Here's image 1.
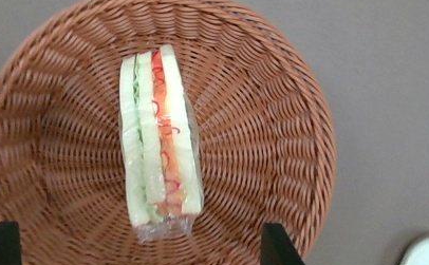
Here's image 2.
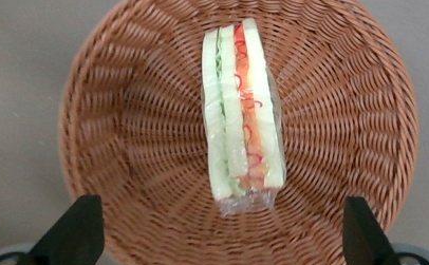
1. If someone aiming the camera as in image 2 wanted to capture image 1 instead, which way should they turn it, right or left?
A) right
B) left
A
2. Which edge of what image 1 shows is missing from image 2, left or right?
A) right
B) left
A
